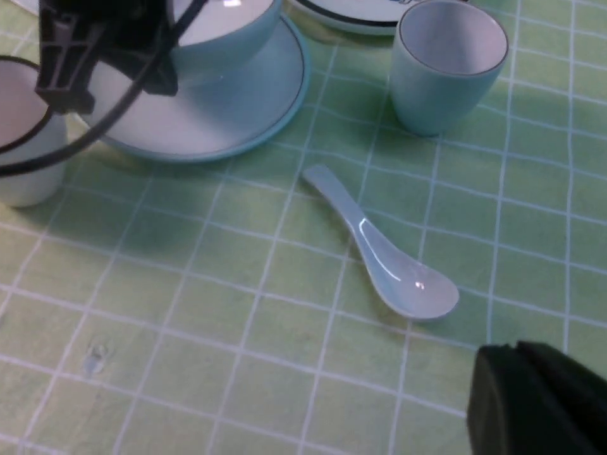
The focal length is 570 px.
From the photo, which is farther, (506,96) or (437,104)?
(506,96)

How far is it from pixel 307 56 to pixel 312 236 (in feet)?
0.488

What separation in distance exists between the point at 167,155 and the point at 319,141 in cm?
11.1

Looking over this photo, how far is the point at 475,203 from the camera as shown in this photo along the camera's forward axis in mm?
406

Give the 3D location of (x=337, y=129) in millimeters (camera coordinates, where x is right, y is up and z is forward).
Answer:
(26, 73, 431)

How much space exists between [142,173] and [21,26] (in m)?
0.177

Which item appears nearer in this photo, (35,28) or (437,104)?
(437,104)

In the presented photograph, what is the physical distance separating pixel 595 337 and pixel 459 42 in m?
0.218

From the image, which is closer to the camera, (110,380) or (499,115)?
(110,380)

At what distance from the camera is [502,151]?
43.1 centimetres

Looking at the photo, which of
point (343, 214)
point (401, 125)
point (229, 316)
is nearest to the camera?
point (229, 316)

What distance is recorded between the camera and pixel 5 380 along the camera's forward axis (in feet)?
1.059

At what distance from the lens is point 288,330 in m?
0.348

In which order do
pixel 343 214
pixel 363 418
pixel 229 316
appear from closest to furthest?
pixel 363 418
pixel 229 316
pixel 343 214

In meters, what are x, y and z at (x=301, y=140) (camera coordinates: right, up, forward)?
(-0.002, 0.064, 0.424)

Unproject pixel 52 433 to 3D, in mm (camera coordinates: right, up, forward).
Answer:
(-135, -111, 310)

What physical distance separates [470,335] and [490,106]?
195mm

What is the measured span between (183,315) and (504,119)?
28.4cm

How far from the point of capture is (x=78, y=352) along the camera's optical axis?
1.094 feet

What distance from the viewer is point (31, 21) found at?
46.5cm

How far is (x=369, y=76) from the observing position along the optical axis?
46.2 centimetres

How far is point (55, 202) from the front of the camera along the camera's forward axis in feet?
1.256

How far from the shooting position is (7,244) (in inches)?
14.37
